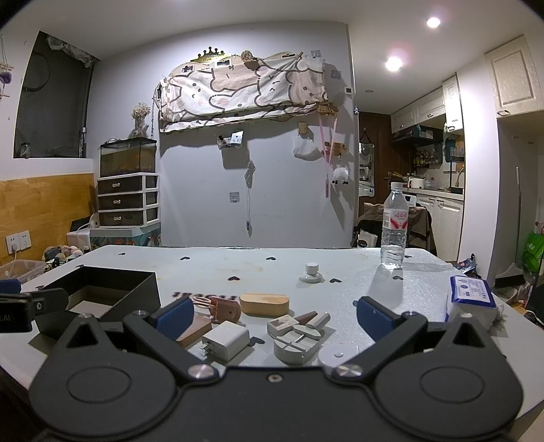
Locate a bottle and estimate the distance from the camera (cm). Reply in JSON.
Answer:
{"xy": [394, 228], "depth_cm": 61.4}

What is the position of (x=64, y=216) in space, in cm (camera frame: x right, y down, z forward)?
(-130.6, -11.8, 114.3)

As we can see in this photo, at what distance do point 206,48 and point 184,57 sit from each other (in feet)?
0.51

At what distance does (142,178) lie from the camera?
1201 mm

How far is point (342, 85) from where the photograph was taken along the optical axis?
123.0cm

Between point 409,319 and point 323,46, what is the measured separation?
1621mm

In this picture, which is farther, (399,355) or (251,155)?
(251,155)

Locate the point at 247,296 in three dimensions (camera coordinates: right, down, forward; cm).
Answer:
(-5.5, 11.1, 45.0)

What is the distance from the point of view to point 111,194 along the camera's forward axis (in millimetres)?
1197

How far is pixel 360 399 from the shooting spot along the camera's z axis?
45 mm

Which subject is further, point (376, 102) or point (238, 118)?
point (376, 102)

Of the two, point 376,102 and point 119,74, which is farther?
point 376,102

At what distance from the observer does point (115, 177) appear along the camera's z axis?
3.871 feet

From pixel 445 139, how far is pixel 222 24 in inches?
109.87

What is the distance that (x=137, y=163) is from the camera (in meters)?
1.20

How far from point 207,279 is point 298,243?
90.6 cm

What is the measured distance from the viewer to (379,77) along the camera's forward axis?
1936 mm

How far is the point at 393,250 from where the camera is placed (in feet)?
2.07
